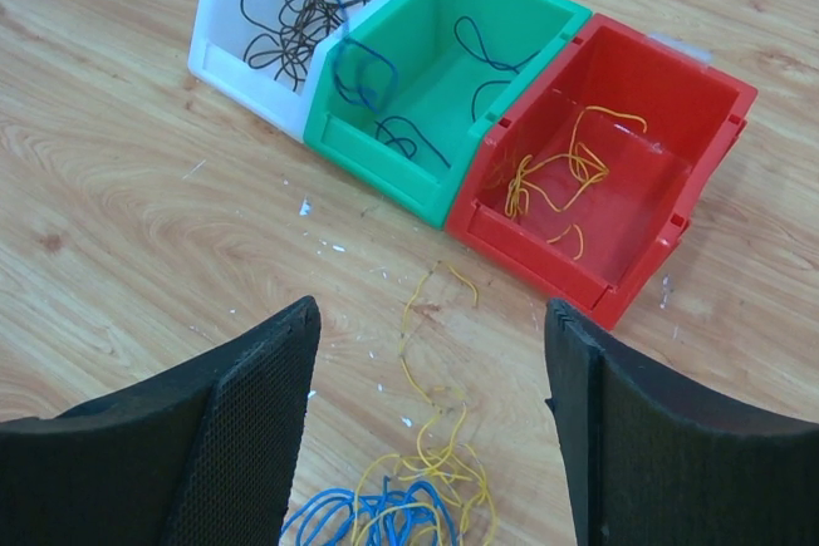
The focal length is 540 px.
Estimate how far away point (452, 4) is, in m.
0.419
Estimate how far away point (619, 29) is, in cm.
36.5
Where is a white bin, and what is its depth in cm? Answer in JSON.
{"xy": [227, 75], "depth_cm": 39.3}
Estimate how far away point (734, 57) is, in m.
0.465
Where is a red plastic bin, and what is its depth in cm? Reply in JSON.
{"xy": [617, 72], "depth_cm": 38.4}
